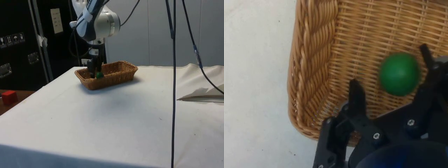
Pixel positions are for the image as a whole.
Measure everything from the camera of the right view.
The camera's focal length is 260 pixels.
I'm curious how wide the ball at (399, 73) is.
1.7 inches.
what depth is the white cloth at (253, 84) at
12.3 inches.
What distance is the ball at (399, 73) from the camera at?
10.1 inches.
